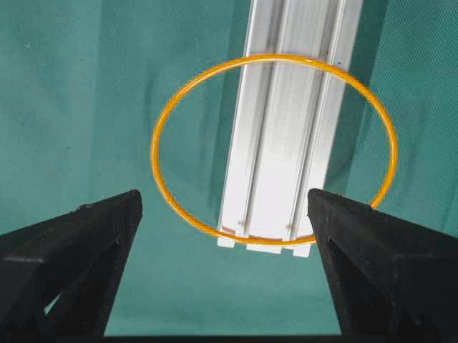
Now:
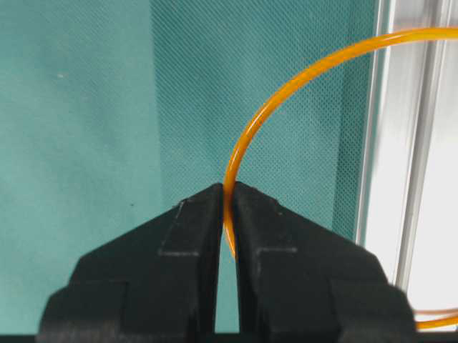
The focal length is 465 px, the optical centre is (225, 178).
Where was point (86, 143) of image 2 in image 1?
[39, 97]
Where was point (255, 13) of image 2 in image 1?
[171, 23]
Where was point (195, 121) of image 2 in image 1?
[123, 92]
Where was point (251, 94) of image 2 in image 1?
[164, 78]
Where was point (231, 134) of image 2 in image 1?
[147, 104]
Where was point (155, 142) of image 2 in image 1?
[92, 103]
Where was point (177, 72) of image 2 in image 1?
[114, 55]
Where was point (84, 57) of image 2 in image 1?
[47, 34]
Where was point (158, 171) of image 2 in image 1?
[91, 124]
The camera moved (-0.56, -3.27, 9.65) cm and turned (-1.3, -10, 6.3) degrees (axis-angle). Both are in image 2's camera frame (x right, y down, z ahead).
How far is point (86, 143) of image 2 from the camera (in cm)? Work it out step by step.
Same point in image 1: (39, 97)
Lens distortion: small
With the camera's turn undone = (39, 97) rotated by (1.3, 10, -6.3) degrees = (119, 106)
Shift in y = 106 − 143 = -37 px
Pixels from centre = 106 − 178 = -72 px
Depth = (focal length × move down − pixels from centre × move ahead) / shift = (465 × (-3.27) − (-72) × 9.65) / (-37) = (-1520.55 − (-694.8)) / (-37) = -825.75 / (-37) = 22.3 cm
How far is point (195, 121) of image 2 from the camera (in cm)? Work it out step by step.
Same point in image 1: (123, 92)
Lens distortion: small
With the camera's turn undone = (123, 92) rotated by (1.3, 10, -6.3) degrees = (196, 90)
Shift in y = 90 − 121 = -31 px
Pixels from centre = 90 − 178 = -88 px
Depth = (focal length × move down − pixels from centre × move ahead) / shift = (465 × (-3.27) − (-88) × 9.65) / (-31) = (-1520.55 − (-849.2)) / (-31) = -671.35 / (-31) = 21.7 cm
